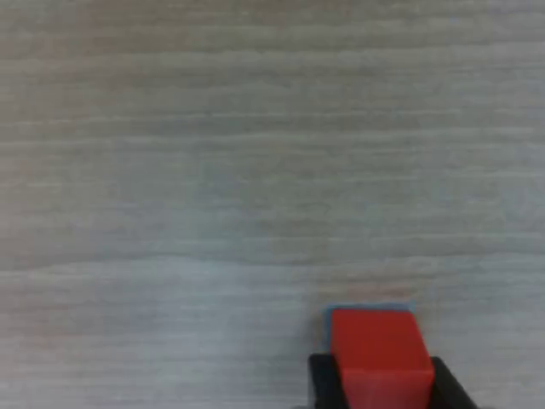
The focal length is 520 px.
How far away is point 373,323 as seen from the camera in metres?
0.154

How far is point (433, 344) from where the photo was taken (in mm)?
168

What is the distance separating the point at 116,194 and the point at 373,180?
0.072m

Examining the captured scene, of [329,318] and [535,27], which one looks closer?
[535,27]

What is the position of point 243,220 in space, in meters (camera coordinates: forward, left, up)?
(0.150, 0.008, -0.004)

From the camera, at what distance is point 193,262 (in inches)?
6.18

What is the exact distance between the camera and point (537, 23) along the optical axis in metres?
0.123

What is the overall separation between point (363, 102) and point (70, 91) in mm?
75

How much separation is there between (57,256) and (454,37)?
12.5 cm

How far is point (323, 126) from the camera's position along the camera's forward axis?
0.447ft

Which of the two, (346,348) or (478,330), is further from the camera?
(478,330)

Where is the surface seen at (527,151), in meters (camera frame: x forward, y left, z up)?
(0.137, -0.067, 0.014)

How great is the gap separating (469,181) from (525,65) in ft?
0.105

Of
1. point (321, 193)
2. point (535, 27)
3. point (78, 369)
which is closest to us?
point (535, 27)

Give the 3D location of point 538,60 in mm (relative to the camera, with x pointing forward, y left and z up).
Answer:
(127, -64, 35)

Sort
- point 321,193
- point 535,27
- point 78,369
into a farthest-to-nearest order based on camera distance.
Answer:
point 78,369 → point 321,193 → point 535,27

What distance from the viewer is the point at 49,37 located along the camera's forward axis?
12.9 centimetres

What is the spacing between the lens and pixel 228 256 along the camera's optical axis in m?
0.156

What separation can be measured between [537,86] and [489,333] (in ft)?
0.255

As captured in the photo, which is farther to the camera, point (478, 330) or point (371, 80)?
point (478, 330)

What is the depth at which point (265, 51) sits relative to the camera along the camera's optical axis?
0.128 metres

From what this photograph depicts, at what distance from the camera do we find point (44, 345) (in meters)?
0.174

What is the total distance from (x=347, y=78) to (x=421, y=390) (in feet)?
0.269
